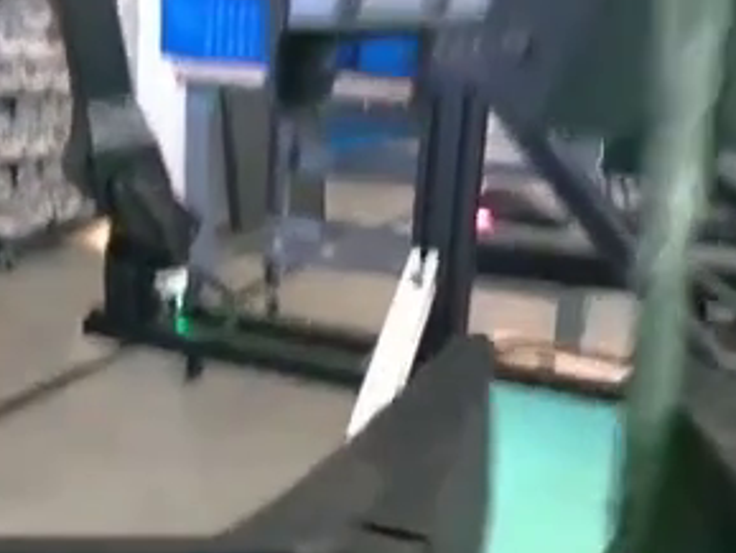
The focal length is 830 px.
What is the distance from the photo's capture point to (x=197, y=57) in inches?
99.48

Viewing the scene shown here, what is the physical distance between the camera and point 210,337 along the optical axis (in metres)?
0.660

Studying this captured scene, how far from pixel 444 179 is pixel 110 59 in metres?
0.289

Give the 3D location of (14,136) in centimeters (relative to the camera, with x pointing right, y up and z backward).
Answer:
(-160.3, 65.2, -401.1)

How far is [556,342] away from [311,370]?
190mm

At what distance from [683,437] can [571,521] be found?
0.375 metres

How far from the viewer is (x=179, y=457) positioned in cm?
234.4

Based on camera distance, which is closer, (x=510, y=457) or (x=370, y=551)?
(x=370, y=551)

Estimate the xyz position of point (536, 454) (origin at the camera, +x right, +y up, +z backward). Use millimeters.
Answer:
(102, -107, -491)

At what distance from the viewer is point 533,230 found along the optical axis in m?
0.842

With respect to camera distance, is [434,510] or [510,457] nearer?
[434,510]

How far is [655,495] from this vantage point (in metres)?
0.089

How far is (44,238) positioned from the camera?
417.2 cm

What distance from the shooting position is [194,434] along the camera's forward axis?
2.476 meters

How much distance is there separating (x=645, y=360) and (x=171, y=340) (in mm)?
603

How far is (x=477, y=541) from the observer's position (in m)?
0.090

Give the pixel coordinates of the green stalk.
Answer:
(658, 154)
